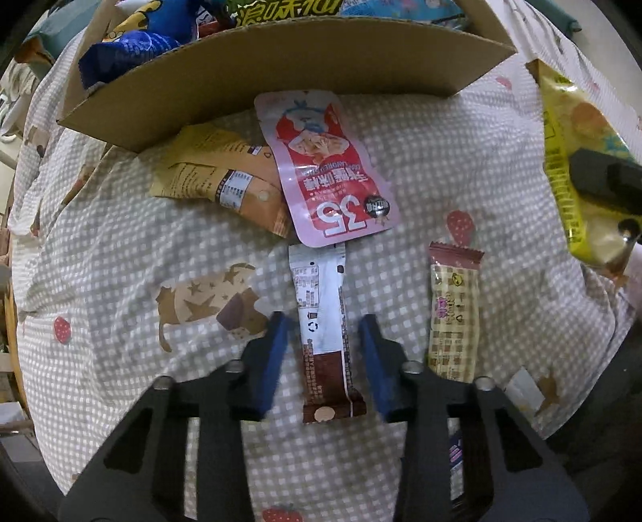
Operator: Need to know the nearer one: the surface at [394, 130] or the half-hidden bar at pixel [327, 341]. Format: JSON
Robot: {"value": "half-hidden bar at pixel [327, 341]"}
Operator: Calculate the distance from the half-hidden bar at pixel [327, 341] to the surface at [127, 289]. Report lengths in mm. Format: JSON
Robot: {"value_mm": 121}
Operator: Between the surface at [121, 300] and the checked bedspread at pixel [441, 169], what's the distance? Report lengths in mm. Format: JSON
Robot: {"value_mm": 215}
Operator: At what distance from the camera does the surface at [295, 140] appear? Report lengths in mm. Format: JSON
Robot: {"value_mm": 128}
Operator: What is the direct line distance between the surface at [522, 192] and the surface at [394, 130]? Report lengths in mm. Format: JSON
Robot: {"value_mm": 109}
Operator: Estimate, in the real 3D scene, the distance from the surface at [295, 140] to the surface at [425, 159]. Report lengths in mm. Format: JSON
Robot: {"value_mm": 81}
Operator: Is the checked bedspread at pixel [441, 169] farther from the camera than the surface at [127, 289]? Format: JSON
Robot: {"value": true}
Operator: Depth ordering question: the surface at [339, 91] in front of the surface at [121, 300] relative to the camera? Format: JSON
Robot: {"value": false}
